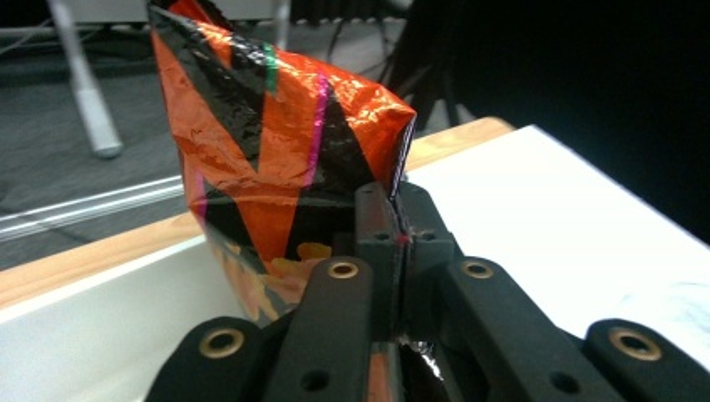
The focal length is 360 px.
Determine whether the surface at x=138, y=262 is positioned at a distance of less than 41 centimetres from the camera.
Yes.
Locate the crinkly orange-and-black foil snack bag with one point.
x=280, y=158
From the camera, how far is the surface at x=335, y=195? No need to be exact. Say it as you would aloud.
Twelve centimetres.
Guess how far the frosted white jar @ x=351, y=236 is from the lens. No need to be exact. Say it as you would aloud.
Frosted white jar not visible.
